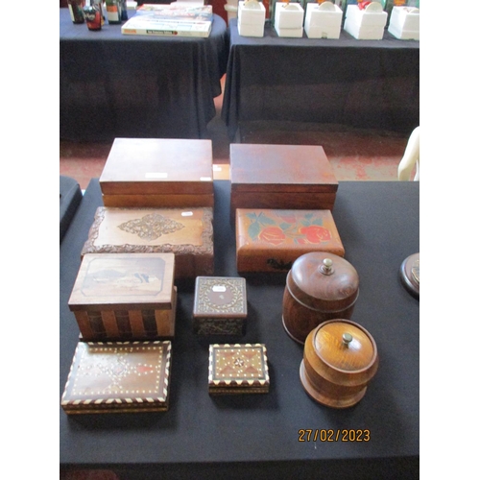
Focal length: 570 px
1. Depth to the painted floral decorated box at (282,237), please. In mm, please.
The estimated depth of the painted floral decorated box at (282,237) from the camera is 1095 millimetres.
2. How far off is the surface at (297,240) from the wooden box at (156,235)? In mm, please.
The distance separating the wooden box at (156,235) and the surface at (297,240) is roughly 270 millimetres.
3. Let me know the depth of the lidded wooden pot at (318,293). In mm, please.
The estimated depth of the lidded wooden pot at (318,293) from the camera is 877 millimetres.
4. camera to the surface at (79,298) distance pls
In mm, please.
Relative to the camera, the surface at (79,298) sits at a depth of 904 millimetres.
